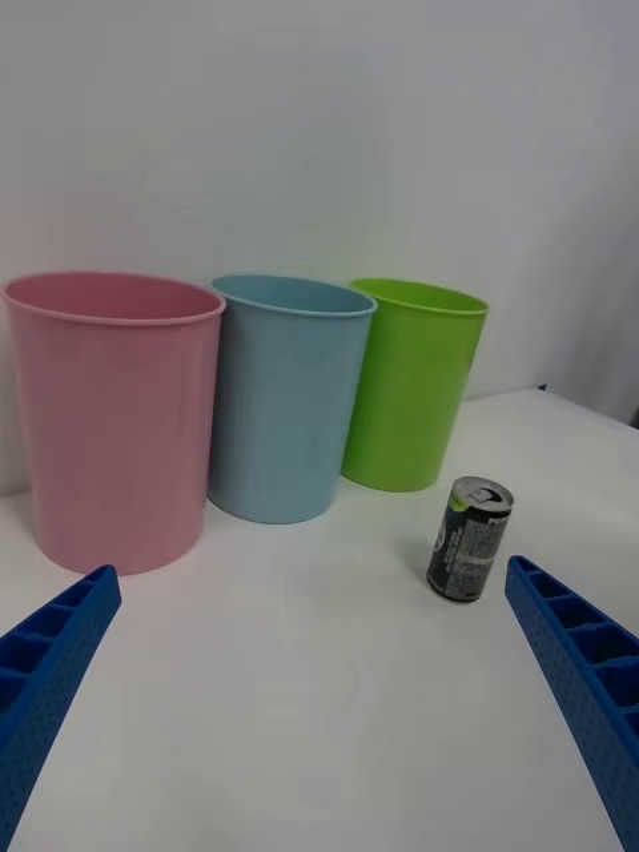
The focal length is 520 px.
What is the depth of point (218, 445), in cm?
51.0
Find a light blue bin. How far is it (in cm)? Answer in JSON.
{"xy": [284, 396], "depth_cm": 46.6}
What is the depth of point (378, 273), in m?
0.68
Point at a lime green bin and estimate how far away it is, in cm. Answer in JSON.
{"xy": [410, 382], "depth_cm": 56.5}
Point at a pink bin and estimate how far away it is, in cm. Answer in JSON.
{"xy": [113, 418], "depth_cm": 37.4}
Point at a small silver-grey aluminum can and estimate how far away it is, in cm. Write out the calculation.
Pixel: (469, 539)
Edges: (448, 600), (488, 480)
Span in the image = √((488 − 448)² + (600 − 480)²) = 126 px
Real span ≈ 11.2 cm
Distance = focal length × real span ÷ span in the image = 520 × 11.2 ÷ 126 = 46.2 cm
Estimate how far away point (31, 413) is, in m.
0.38
